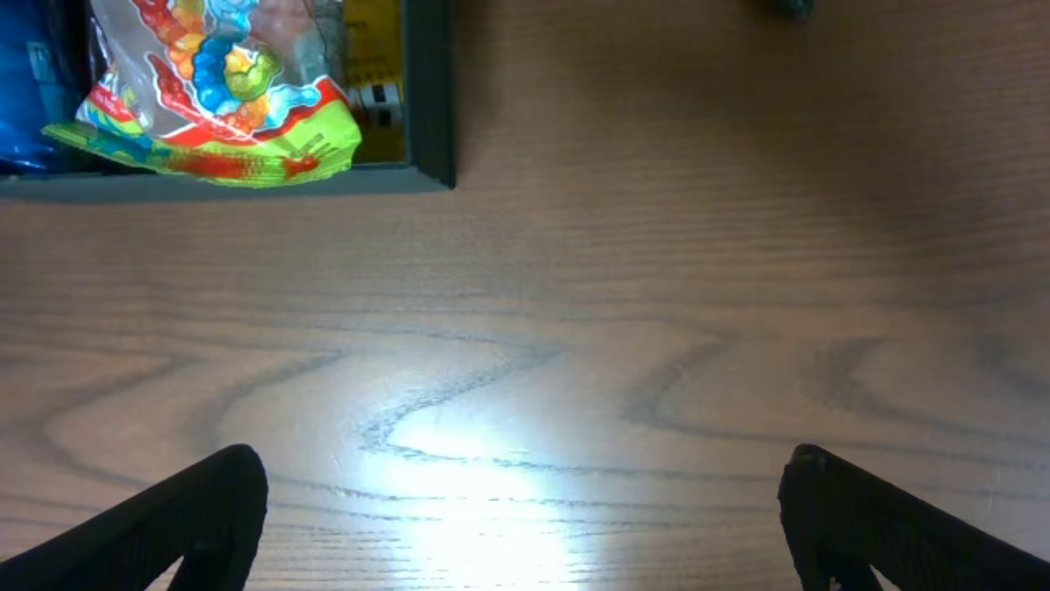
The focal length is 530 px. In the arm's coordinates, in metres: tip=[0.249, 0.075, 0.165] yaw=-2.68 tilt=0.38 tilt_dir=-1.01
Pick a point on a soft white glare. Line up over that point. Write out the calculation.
Soft white glare: pixel (478, 452)
Going straight down, the gripper lands at: (536, 346)
Gap right in the picture ≈ -0.030 m
Gap up in the picture ≈ -0.056 m
Picture right, in the arm's axes = (cos(yaw), sin(yaw)) = (cos(-2.68), sin(-2.68)) = (-0.895, -0.445)
Picture up, in the arm's axes = (-sin(yaw), cos(yaw)) = (0.445, -0.895)
Move = gap right × picture right + gap up × picture up = -0.030 × (-0.895, -0.445) + (-0.056) × (0.445, -0.895) = (0.002, 0.063) m
Goal = tip + move = (0.249, 0.075) + (0.002, 0.063) = (0.251, 0.138) m
Distance to move = √(0.002² + 0.063²) = 0.063 m
Lined up before moving (within 0.02 m)? 0.063 ≥ 0.02, so no
